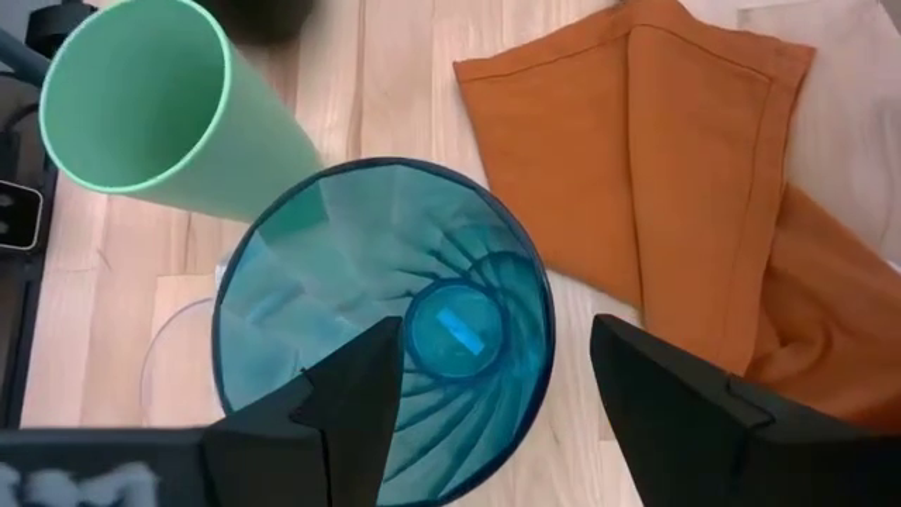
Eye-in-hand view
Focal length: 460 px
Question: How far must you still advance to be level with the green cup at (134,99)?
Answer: 12.9 centimetres.

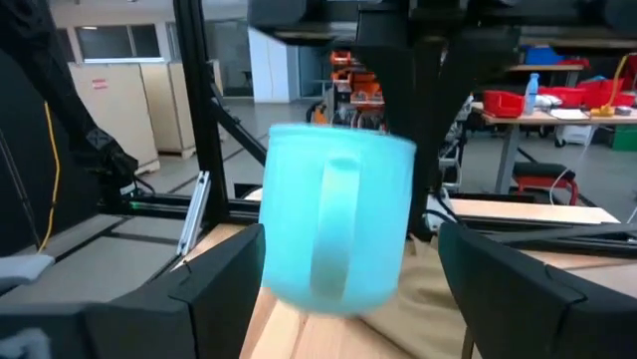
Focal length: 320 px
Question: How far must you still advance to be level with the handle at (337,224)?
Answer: 3.3 centimetres.

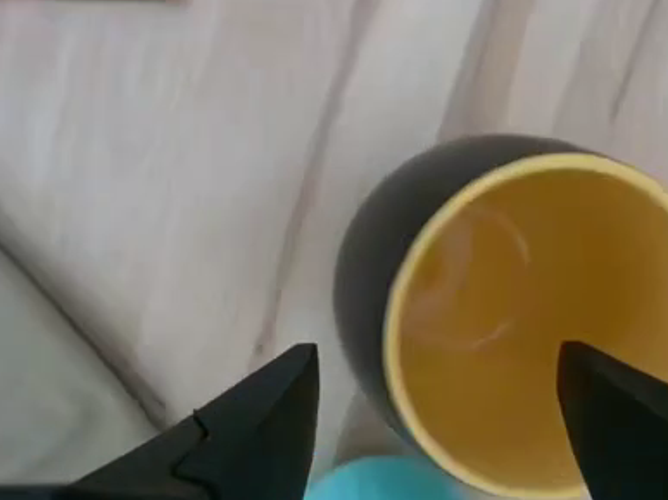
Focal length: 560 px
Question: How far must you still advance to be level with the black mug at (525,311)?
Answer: 12.1 centimetres.

